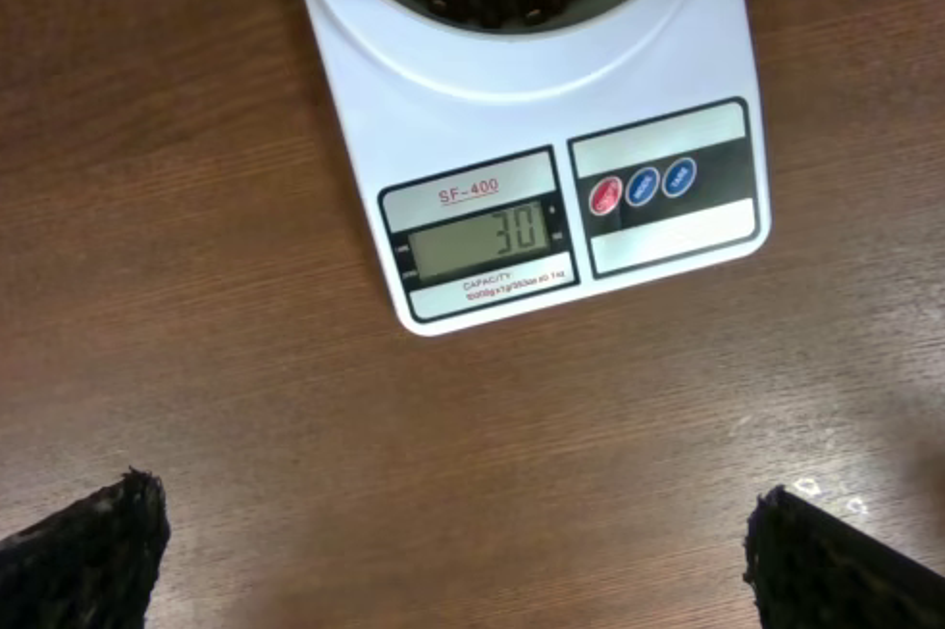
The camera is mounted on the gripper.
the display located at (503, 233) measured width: 1.9 centimetres
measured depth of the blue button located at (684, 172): 23.8 centimetres
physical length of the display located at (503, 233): 5.1 centimetres
